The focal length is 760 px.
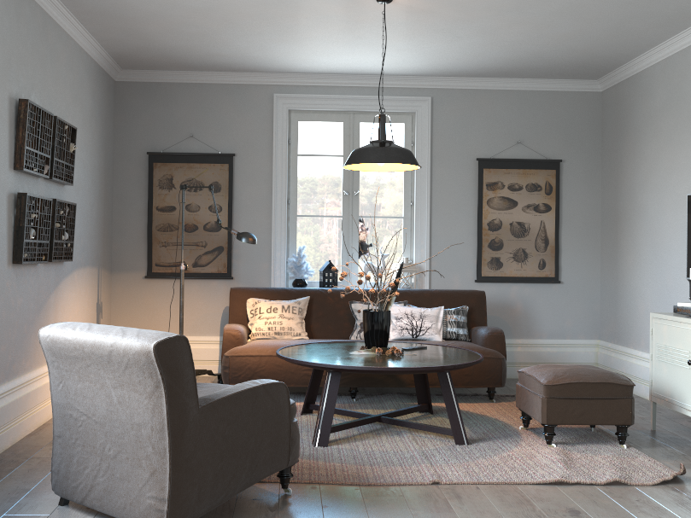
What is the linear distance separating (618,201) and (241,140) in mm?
3386

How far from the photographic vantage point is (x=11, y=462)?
12.8 feet

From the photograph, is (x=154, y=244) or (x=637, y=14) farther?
(x=154, y=244)

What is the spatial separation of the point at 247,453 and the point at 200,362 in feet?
12.3

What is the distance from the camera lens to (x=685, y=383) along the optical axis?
15.0ft

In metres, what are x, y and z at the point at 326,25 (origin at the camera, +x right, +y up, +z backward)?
(-0.13, 1.66, -5.35)

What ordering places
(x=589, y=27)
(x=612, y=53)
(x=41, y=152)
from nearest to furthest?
(x=41, y=152), (x=589, y=27), (x=612, y=53)

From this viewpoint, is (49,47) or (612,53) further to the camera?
(612,53)

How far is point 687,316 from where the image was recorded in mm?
4765

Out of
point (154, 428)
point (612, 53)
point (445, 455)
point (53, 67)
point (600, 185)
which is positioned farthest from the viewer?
point (600, 185)

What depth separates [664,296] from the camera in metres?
5.88

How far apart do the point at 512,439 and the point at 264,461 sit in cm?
191

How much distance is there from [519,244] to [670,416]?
6.88 ft

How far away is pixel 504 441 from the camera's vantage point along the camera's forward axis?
14.9 feet

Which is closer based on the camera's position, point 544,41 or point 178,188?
point 544,41

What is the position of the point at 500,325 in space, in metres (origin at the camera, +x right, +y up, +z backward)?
(1.42, -0.61, -7.01)

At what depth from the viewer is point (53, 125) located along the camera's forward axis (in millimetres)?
4833

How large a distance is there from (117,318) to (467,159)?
138 inches

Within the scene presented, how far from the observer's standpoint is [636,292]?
20.8 feet

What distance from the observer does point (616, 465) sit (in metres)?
4.01

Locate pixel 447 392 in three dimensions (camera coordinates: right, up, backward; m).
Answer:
(0.60, -0.79, -4.49)

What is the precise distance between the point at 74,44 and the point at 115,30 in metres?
0.32

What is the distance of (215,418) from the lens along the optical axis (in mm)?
3006
